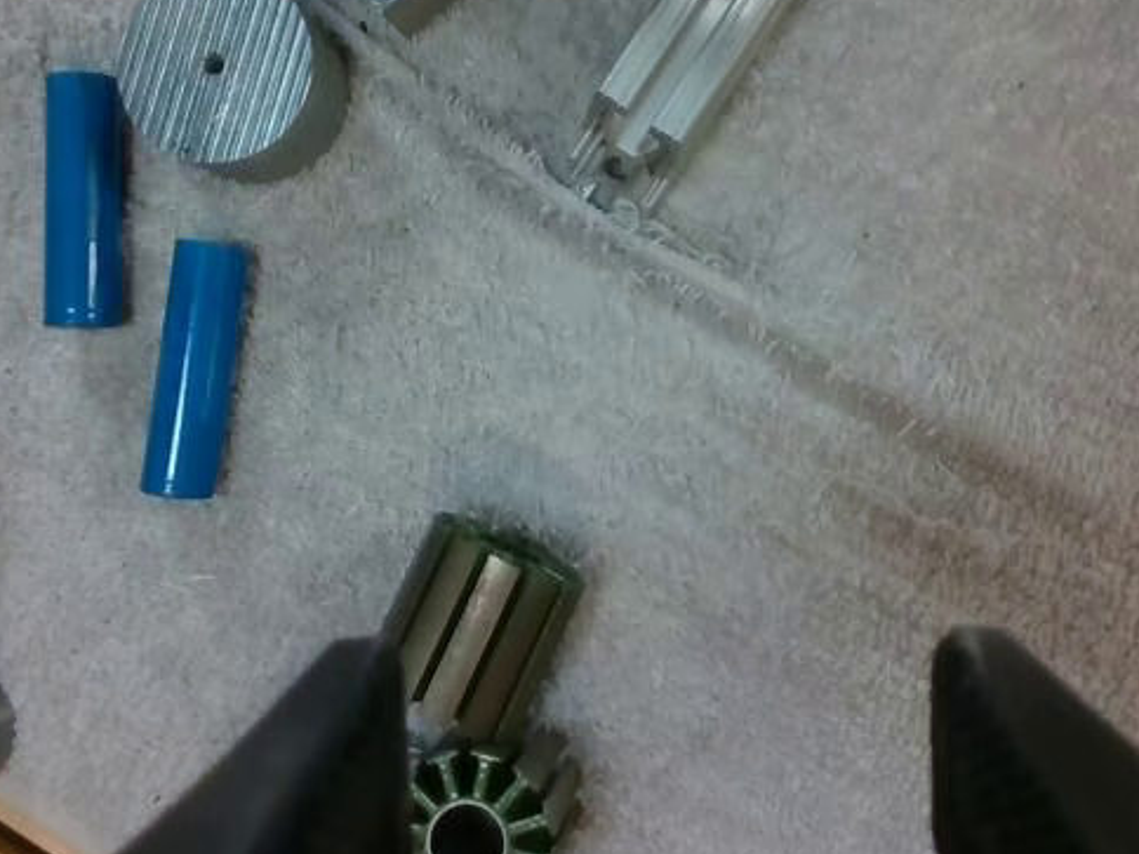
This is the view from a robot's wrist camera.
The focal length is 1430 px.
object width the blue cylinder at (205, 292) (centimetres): 1.8
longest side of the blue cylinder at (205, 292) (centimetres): 6.2
